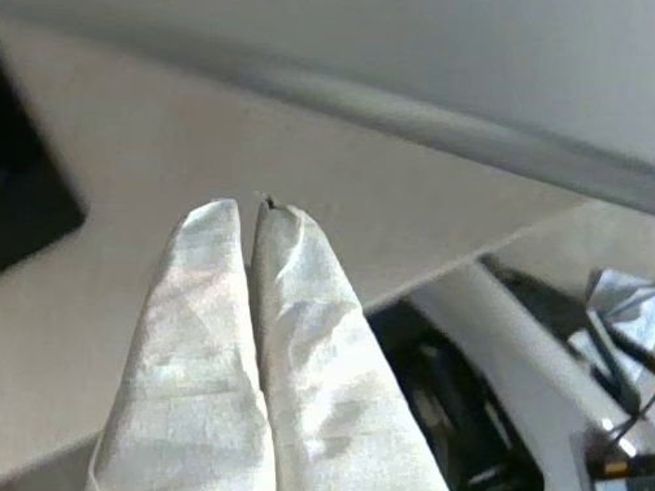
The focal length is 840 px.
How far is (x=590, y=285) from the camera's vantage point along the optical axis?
3.639 feet

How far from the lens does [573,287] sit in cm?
110.8

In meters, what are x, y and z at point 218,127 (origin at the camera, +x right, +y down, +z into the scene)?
(-0.049, -0.052, 0.372)

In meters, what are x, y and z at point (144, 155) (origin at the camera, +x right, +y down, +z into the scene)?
(-0.084, -0.041, 0.375)

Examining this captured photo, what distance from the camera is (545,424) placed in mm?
968

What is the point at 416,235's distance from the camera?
37.7 centimetres

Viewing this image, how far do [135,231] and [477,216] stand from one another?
0.15 meters

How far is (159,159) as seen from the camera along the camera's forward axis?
375mm

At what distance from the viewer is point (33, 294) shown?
398mm

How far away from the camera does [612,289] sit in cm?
110.8

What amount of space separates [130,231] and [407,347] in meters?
0.63

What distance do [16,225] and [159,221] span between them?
7.3 cm

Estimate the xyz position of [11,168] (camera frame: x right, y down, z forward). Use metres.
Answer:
(-0.151, -0.037, 0.380)

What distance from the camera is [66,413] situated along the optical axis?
416 mm

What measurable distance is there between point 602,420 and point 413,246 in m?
0.66

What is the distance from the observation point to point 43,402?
0.41 m
